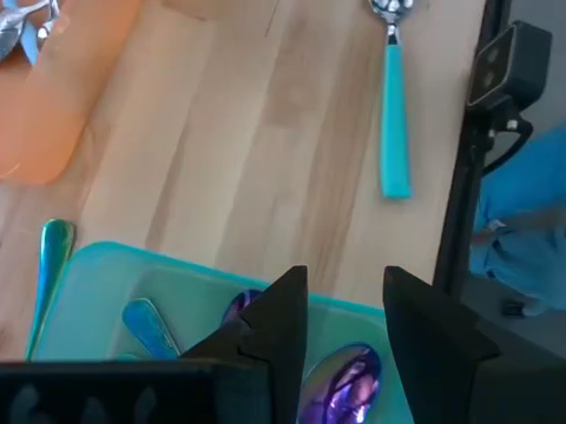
**Question:** So in this frame, is the gripper off to the left or the right of the silver spoon at <0, 33>?
**Answer:** right

**Question:** To bring the silver spoon at <0, 33> over to the teal-handled spoon at <58, 230>, does the robot need to move it down or up in the image?
**Answer:** down

**Question:** If you use the teal-handled spoon at <58, 230> as a reference, is the iridescent spoon at <341, 382> on the left or the right in the photo?
**Answer:** right

